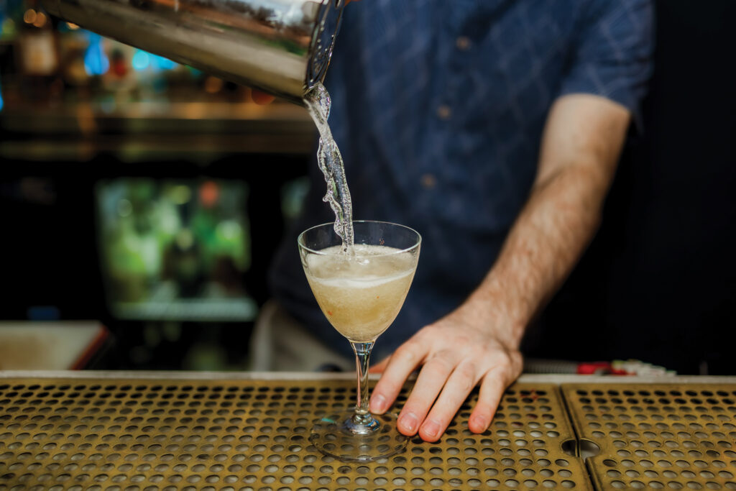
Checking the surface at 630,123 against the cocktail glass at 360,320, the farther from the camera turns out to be the surface at 630,123.
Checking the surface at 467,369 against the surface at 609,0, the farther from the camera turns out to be the surface at 609,0.
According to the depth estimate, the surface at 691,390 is 744 millimetres from the camera.
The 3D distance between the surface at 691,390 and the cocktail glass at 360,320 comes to 242 millimetres.
